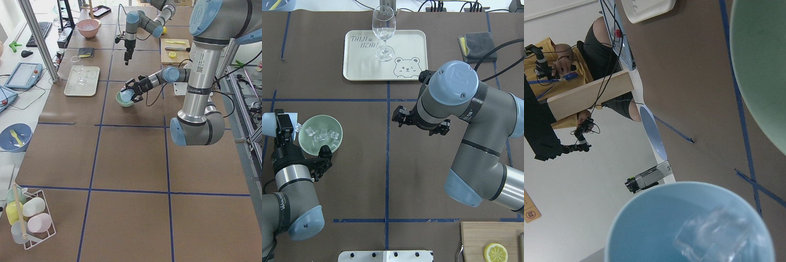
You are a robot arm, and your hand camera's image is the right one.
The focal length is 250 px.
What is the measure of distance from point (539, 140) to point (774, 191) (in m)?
1.10

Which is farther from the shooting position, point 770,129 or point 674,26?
point 674,26

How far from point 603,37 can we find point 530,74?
1.801 feet

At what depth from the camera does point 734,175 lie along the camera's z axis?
387mm

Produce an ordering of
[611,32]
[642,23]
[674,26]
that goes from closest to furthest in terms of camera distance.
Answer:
[674,26] < [642,23] < [611,32]

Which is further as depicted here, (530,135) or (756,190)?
(530,135)

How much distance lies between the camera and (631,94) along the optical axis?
147.5 cm

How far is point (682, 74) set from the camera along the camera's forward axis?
409 mm

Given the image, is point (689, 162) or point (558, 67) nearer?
point (689, 162)

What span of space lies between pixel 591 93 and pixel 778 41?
43.64 inches

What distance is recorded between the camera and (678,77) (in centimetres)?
42.8

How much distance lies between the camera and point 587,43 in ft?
4.68

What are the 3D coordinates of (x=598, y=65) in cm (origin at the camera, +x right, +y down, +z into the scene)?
(-33.1, -38.3, 151.2)

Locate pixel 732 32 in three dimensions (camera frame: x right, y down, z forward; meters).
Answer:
(0.051, -0.065, 0.165)

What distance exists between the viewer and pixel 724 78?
0.30 metres

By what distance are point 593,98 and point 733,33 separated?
1.11 metres

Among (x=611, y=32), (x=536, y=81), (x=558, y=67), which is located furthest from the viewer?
(x=536, y=81)

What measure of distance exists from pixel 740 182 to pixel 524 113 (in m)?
1.03

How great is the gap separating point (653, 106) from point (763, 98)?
47.3cm

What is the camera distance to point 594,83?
3.956 ft

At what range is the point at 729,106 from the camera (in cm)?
31.9

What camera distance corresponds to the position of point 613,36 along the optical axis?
3.519ft

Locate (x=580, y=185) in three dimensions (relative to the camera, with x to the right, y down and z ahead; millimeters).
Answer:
(-762, 553, 2624)
